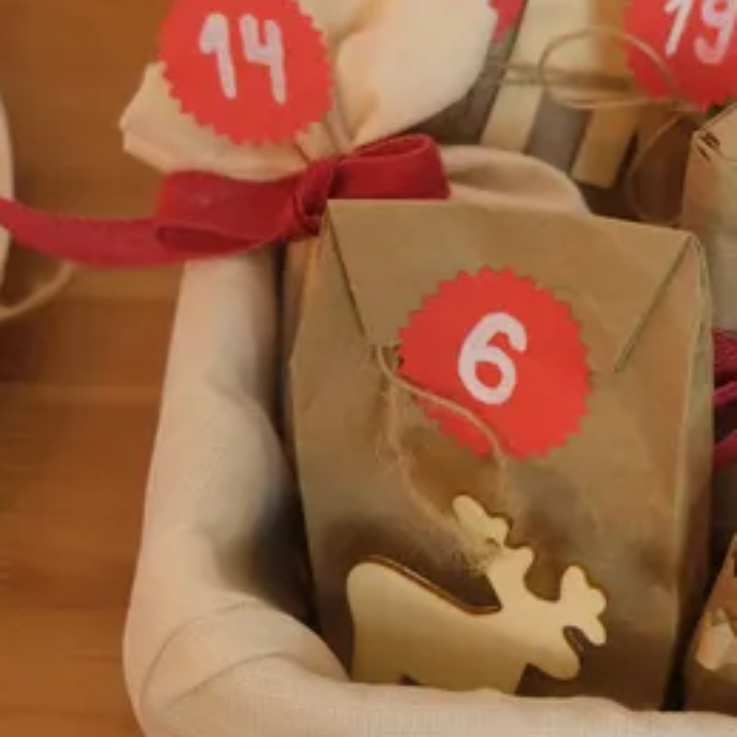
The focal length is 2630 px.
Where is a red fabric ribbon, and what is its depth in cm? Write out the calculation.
Pixel: (229, 206)
Edge pixels: (18, 240), (445, 172)
Size in the image = sqrt((445 - 18)^2 + (240 - 172)^2) = 432 px
Actual size: about 10.4 cm
Distance from the camera = focal length * actual size / size in the image = 2630 * 10.4 / 432 = 63.3 cm
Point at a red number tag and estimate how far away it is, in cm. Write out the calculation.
Pixel: (499, 362)
Edge pixels: (431, 297), (573, 431)
Size in the image = sqrt((573 - 431)^2 + (431 - 297)^2) = 195 px
Actual size: about 4.2 cm
Distance from the camera = focal length * actual size / size in the image = 2630 * 4.2 / 195 = 56.6 cm
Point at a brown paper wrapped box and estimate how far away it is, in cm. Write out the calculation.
Pixel: (539, 499)
Edge pixels: (431, 203), (584, 692)
Size in the image = sqrt((584 - 431)^2 + (692 - 203)^2) = 512 px
Actual size: about 11.2 cm
Distance from the camera = focal length * actual size / size in the image = 2630 * 11.2 / 512 = 57.5 cm
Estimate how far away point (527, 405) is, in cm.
57.0
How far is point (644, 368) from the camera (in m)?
0.560
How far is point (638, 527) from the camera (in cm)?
57.0
